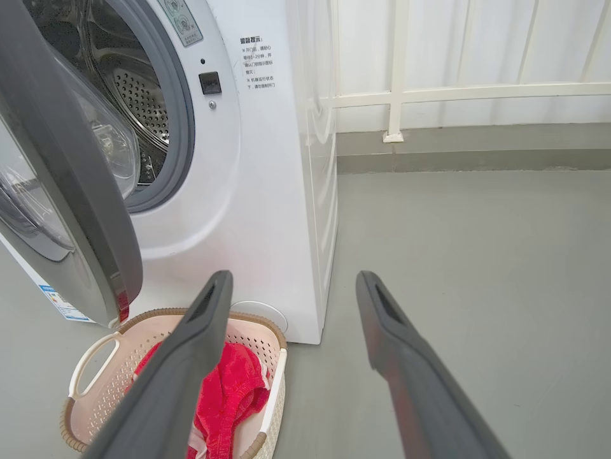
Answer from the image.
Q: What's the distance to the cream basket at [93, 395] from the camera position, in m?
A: 0.414 m from the camera.
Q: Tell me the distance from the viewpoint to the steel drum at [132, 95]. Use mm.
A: It's 660 mm away.
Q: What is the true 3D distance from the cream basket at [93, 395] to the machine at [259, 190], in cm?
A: I'd say 37.6 cm.
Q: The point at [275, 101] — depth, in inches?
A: Approximately 12.6 in.
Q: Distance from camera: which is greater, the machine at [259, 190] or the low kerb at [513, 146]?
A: The low kerb, it's more distant.
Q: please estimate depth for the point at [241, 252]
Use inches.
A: The camera is 17.6 in from the point at [241, 252].
